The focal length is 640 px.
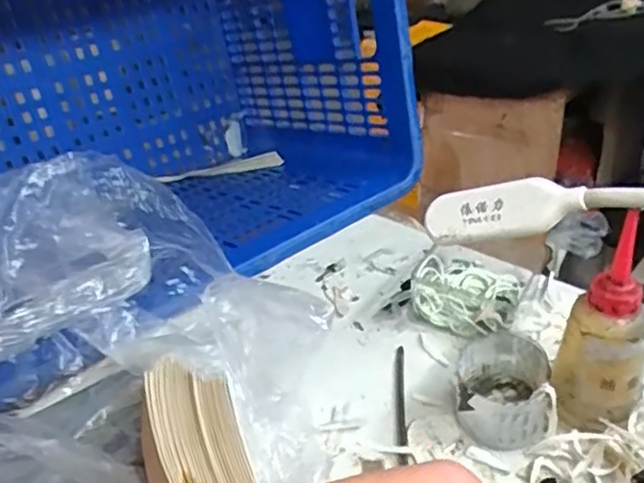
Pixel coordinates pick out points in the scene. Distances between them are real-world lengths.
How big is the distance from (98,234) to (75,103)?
21.81 inches

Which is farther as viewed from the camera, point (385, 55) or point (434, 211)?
point (385, 55)

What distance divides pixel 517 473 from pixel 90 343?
1.146 ft

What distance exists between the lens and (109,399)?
1.670ft

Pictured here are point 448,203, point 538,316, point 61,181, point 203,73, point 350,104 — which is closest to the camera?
point 448,203

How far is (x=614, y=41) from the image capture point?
1.541 meters

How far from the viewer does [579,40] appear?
1585 mm

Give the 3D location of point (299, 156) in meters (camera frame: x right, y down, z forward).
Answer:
(-0.033, -0.124, 0.930)

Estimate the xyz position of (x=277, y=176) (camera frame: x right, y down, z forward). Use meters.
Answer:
(-0.063, -0.091, 0.904)

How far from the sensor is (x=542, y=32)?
1807 mm

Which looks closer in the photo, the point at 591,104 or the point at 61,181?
the point at 61,181

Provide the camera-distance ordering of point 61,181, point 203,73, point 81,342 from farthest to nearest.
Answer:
1. point 203,73
2. point 81,342
3. point 61,181

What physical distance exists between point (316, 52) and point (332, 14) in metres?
0.067

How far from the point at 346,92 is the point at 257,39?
0.185 meters

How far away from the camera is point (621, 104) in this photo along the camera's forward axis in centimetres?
163.5

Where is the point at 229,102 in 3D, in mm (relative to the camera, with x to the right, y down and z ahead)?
(-146, -219, 1002)

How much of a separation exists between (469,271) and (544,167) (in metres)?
1.023

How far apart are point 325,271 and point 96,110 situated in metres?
0.462

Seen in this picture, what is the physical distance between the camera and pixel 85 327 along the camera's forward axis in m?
0.513

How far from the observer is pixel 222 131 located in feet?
3.326

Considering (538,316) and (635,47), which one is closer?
(538,316)

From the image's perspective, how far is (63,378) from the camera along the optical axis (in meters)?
0.527

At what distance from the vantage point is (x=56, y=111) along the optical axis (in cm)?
87.4
